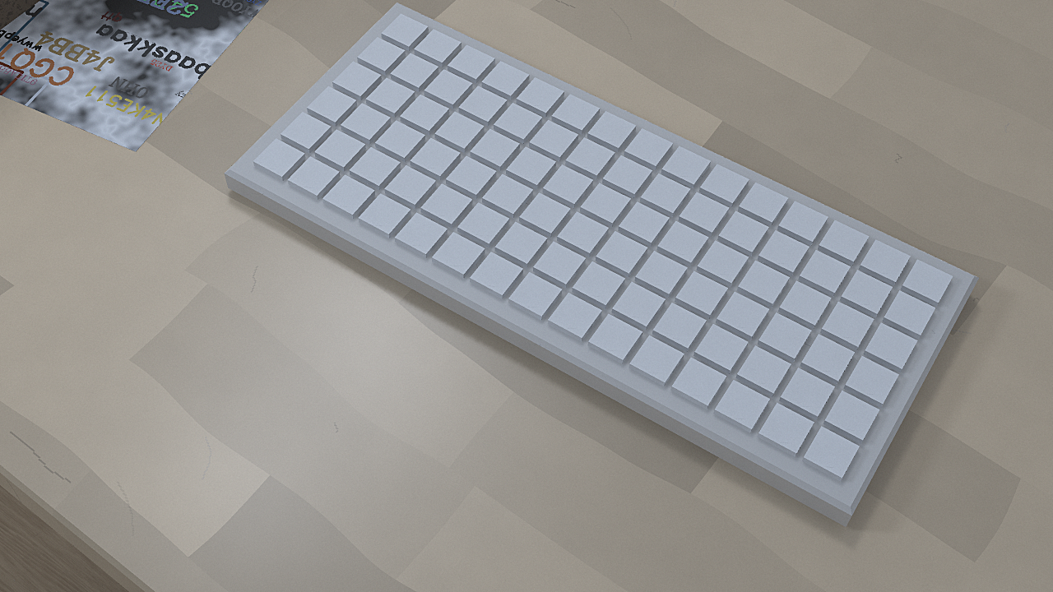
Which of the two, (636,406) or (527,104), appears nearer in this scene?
(636,406)

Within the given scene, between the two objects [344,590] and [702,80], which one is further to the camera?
[702,80]

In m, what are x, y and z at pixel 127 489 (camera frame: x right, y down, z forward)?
(-0.153, 0.074, 0.496)

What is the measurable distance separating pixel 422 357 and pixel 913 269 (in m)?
0.21

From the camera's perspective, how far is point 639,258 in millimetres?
542

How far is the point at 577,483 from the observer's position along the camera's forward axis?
501 millimetres

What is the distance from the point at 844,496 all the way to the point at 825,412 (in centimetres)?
3.6

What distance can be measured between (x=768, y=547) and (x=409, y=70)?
0.890 feet

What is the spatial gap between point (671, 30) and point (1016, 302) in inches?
8.34

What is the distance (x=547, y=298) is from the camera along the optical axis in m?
0.53

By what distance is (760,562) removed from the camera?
484mm

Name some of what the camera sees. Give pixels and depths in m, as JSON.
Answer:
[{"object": "keyboard", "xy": [615, 253], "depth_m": 0.543}]

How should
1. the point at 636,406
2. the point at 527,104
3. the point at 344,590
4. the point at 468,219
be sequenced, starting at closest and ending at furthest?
the point at 344,590, the point at 636,406, the point at 468,219, the point at 527,104

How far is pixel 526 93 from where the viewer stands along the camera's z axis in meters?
0.59

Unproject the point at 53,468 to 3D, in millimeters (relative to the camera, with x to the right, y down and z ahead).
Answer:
(-183, 67, 500)

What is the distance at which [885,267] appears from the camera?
1.778 ft

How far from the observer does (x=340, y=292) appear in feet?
1.80

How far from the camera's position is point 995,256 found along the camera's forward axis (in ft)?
1.86
